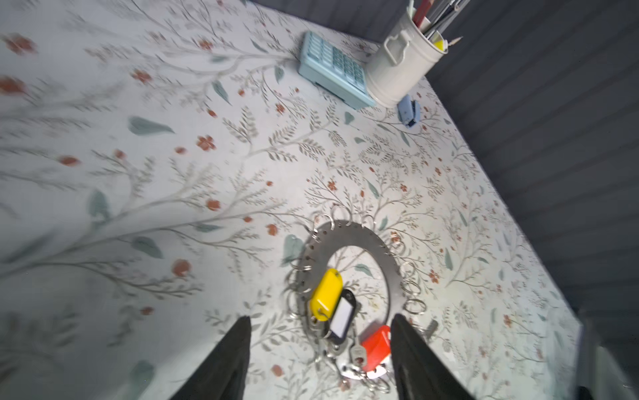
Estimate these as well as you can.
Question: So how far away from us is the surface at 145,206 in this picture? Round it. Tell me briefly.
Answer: 0.17 m.

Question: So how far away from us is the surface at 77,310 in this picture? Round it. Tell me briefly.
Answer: I'd estimate 0.13 m.

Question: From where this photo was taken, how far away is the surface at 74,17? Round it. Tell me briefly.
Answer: About 0.20 m.

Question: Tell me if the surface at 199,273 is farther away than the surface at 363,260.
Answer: nope

